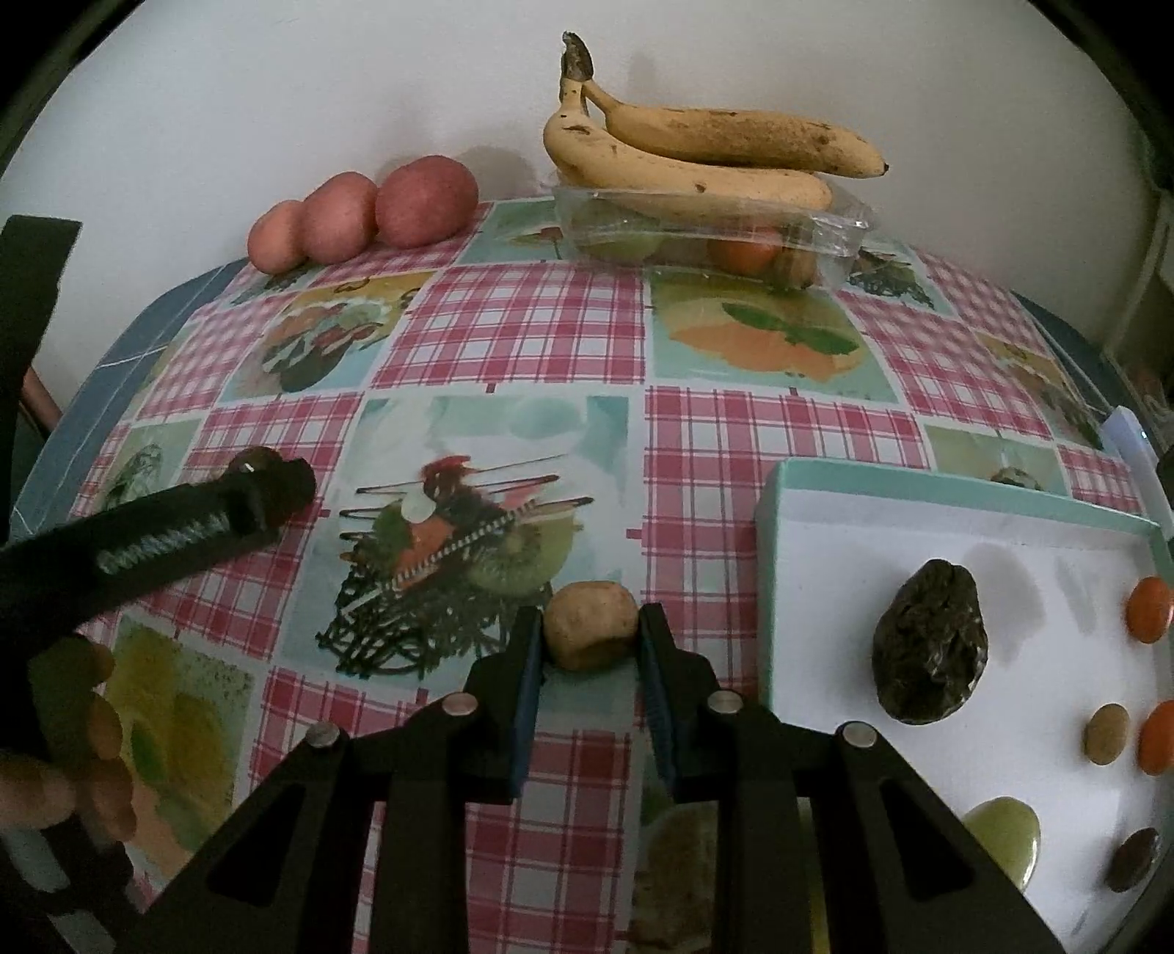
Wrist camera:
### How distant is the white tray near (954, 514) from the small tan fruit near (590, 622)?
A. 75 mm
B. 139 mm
B. 139 mm

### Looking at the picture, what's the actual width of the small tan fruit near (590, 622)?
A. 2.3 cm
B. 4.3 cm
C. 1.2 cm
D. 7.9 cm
A. 2.3 cm

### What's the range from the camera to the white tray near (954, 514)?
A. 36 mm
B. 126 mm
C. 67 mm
B. 126 mm

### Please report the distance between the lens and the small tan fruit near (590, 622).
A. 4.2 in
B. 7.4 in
A. 4.2 in

